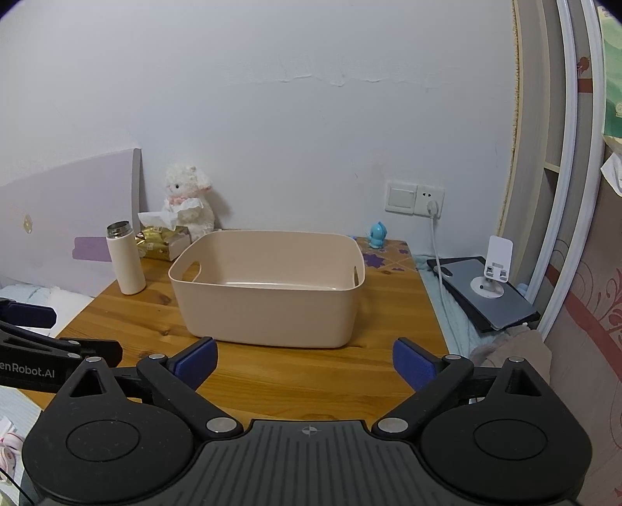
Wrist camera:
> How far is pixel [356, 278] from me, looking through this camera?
53.8 cm
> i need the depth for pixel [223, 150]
78.5 cm
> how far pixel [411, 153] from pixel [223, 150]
54.5 cm
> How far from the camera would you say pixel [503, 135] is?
65.9 cm
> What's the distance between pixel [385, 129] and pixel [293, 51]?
34.3 cm
